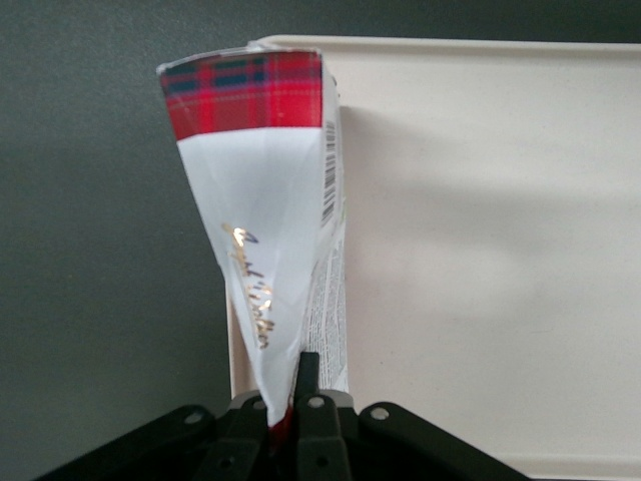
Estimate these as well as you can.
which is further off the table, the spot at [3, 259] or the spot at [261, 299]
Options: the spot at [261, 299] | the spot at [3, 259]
the spot at [261, 299]
